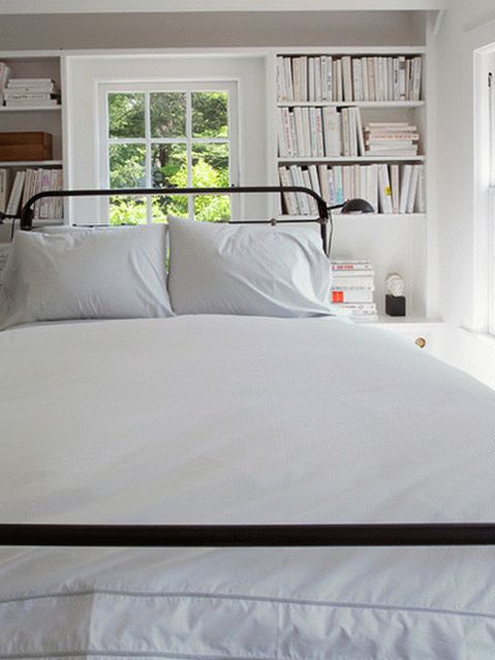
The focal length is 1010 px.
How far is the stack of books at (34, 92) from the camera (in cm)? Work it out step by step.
Opposite edges: (3, 93), (59, 93)
Real size ≈ 25.6 cm
Apparent size = 59 − 3 = 56 px
Distance = focal length × real size / apparent size = 1010 × 25.6 / 56 = 461.7 cm
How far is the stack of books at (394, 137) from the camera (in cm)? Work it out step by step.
Opposite edges: (364, 139), (419, 139)
Real size ≈ 25.9 cm
Apparent size = 419 − 364 = 55 px
Distance = focal length × real size / apparent size = 1010 × 25.9 / 55 = 475.6 cm
